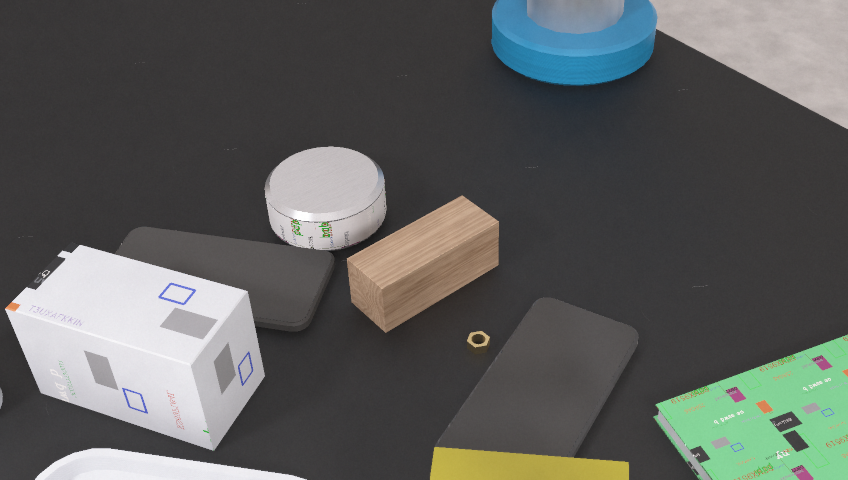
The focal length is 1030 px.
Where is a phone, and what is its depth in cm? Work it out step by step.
Position in the image: (544, 383)
Edge pixels: (492, 363), (593, 420)
Size in the image = sqrt((593 - 492)^2 + (420 - 363)^2) = 116 px
Real size: about 7.1 cm
Distance = focal length * real size / size in the image = 1030 * 7.1 / 116 = 63.0 cm
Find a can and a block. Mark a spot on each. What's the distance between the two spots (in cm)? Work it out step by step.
Can: at (326, 198), depth: about 71.3 cm
Block: at (423, 262), depth: about 65.3 cm
Difference across the image: about 8.0 cm
Depth difference = 71.3 - 65.3 = 6.0 cm
Straight-line distance = sqrt(difference across the image^2 + depth difference^2) = sqrt(8.0^2 + 6.0^2) = 10.0 cm
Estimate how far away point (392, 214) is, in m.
0.753
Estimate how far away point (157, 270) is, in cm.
60.4
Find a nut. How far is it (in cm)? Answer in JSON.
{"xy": [476, 338], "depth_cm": 65.3}
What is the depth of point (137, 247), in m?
0.722
